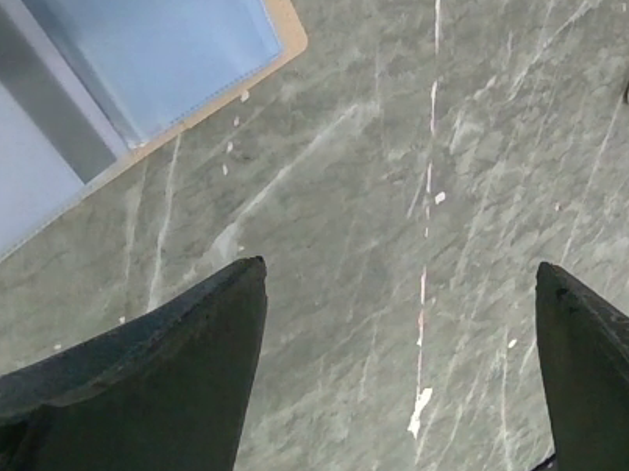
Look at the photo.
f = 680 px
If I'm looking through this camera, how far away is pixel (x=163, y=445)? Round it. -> ~10 cm
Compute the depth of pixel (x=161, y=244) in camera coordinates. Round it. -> ~27 cm
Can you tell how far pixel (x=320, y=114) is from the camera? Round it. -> ~29 cm
